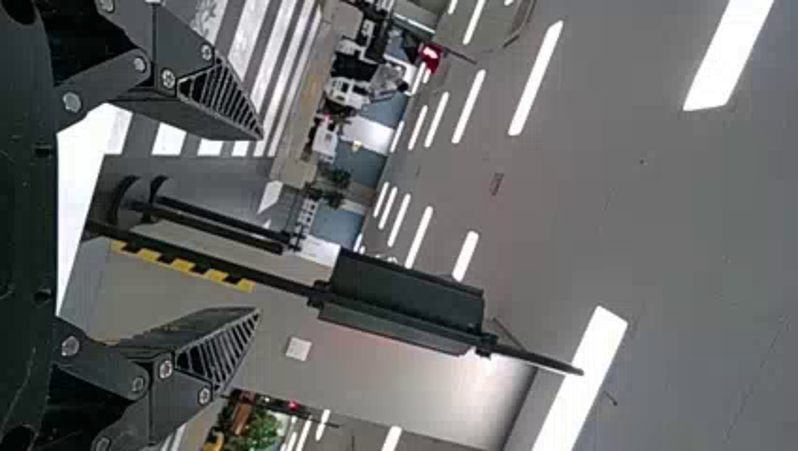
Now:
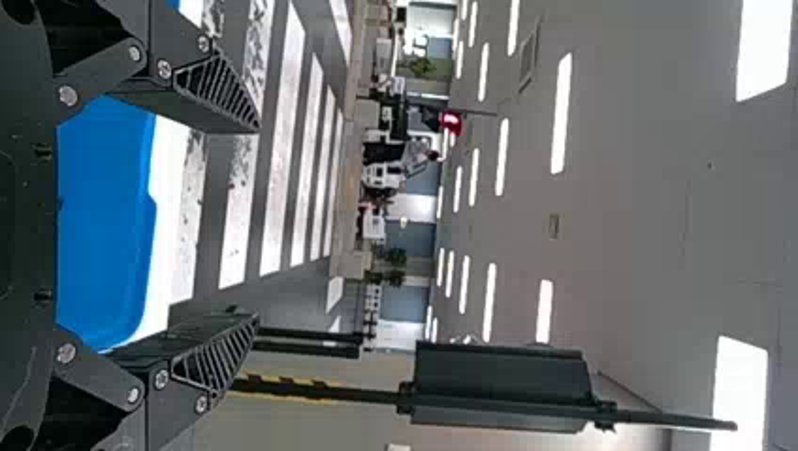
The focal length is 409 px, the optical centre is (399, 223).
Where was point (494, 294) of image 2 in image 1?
[423, 234]
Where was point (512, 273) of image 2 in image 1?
[446, 219]
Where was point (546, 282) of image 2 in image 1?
[473, 234]
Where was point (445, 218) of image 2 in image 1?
[397, 153]
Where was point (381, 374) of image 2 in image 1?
[299, 271]
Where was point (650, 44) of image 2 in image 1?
[634, 34]
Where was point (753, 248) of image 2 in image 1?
[649, 240]
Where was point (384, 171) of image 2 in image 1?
[350, 89]
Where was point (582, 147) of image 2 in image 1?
[543, 117]
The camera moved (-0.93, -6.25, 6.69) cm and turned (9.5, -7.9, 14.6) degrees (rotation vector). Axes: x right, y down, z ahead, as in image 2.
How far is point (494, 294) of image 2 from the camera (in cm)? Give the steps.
Same point in image 1: (423, 234)
Lens distortion: small
Corrected for the turn = (423, 234) rotated by (-9.5, 7.9, -14.6) degrees = (492, 289)
Disparity in y = 289 - 294 = -5 px, too small to triangulate
Depth by eye ≈ 619.7 cm
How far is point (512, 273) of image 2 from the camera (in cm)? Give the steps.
Same point in image 1: (446, 219)
Lens distortion: small
Corrected for the turn = (446, 219) rotated by (-9.5, 7.9, -14.6) degrees = (511, 268)
Disparity in y = 268 - 273 = -5 px, too small to triangulate
Depth by eye ≈ 537.4 cm
